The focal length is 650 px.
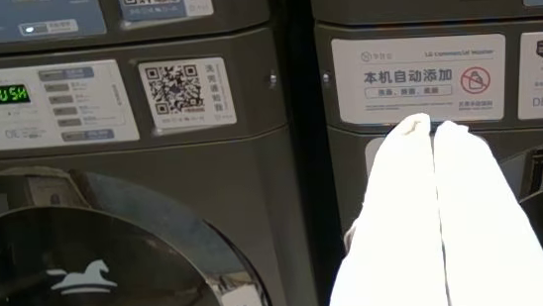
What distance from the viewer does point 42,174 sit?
0.876m

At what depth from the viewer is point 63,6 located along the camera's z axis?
745mm

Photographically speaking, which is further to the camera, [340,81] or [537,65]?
[340,81]

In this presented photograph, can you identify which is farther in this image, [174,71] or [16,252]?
[16,252]

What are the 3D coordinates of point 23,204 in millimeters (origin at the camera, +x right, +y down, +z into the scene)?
(-321, 69, 914)

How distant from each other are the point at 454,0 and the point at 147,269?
1.846 ft

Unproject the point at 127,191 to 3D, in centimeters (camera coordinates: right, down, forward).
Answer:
(-18.1, 5.0, 87.4)

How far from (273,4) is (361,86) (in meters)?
0.135

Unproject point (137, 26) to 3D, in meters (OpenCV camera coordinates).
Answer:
(-0.142, -0.138, 0.748)

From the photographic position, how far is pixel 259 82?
2.559 feet

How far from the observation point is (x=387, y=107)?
2.448 ft

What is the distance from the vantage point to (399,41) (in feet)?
2.303

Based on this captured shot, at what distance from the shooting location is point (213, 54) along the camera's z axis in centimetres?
76.0

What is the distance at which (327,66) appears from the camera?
0.748m

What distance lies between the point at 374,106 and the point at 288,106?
0.115m

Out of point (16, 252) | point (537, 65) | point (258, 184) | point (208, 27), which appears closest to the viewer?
point (537, 65)

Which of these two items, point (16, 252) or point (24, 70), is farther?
point (16, 252)

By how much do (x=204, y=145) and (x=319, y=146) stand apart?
15.1 cm

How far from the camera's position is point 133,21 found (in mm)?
745

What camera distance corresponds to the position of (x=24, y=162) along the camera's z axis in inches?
34.00

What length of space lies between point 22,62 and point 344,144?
0.375 meters

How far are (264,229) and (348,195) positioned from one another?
0.129m

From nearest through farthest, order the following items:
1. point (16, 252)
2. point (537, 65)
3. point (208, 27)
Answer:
point (537, 65), point (208, 27), point (16, 252)
